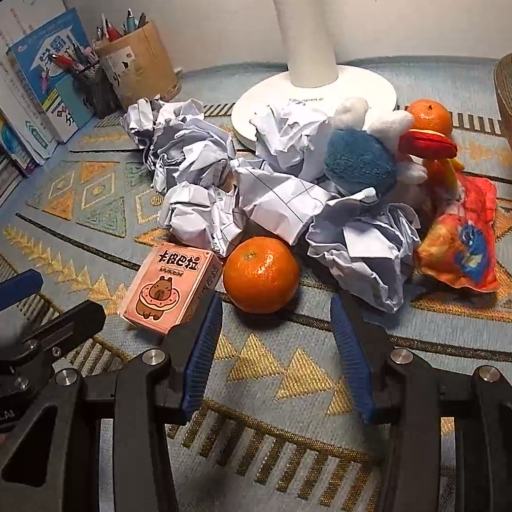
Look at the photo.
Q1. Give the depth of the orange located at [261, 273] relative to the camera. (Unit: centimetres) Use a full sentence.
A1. In this image, the depth of the orange located at [261, 273] is roughly 14.4 cm.

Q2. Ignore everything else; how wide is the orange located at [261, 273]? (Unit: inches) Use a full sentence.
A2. In reality, the orange located at [261, 273] is 1.5 in wide.

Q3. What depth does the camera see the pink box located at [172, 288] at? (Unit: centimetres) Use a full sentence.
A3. The camera is separated from the pink box located at [172, 288] by 16.1 cm.

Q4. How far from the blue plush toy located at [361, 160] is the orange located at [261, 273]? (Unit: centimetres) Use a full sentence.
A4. Measured point to point, the orange located at [261, 273] and the blue plush toy located at [361, 160] are 7.0 cm apart.

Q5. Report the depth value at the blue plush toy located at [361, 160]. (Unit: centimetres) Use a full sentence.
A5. Along the camera's viewing axis, the blue plush toy located at [361, 160] is 12.8 cm out.

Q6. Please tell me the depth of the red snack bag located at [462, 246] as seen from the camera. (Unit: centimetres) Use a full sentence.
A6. From the lens, the red snack bag located at [462, 246] is about 12.8 cm away.

